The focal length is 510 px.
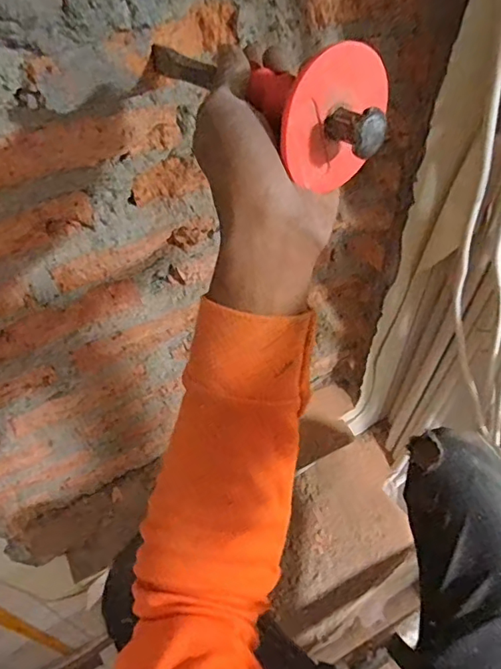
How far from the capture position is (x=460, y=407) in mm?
893

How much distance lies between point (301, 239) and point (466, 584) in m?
0.491

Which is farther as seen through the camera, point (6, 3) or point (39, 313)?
point (39, 313)

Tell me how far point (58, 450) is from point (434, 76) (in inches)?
26.84

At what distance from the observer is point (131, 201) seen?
0.535m

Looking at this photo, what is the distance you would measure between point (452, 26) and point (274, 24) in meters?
0.177

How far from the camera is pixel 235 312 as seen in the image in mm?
285

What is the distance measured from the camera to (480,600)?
56.0cm

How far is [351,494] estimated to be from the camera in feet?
3.594

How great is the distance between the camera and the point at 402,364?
0.950 m

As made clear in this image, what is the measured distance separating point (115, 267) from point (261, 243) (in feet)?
1.111

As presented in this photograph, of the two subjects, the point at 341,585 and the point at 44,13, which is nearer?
the point at 44,13

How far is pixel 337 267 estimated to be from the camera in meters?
0.789

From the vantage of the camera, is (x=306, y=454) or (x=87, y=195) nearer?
(x=87, y=195)

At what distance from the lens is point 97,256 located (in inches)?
21.85

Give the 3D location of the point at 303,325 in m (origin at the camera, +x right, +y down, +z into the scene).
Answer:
(0.031, -0.005, 0.305)

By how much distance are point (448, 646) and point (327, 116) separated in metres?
0.551

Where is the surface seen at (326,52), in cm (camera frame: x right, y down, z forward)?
(3.8, -14.2, 25.9)

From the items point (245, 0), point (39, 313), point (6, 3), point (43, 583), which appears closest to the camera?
point (6, 3)

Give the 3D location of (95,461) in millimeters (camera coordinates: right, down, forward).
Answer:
(-248, 203, 822)

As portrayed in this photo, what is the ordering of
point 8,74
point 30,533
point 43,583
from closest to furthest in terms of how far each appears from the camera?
1. point 8,74
2. point 30,533
3. point 43,583

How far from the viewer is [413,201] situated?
631 mm

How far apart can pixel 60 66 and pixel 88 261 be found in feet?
0.723
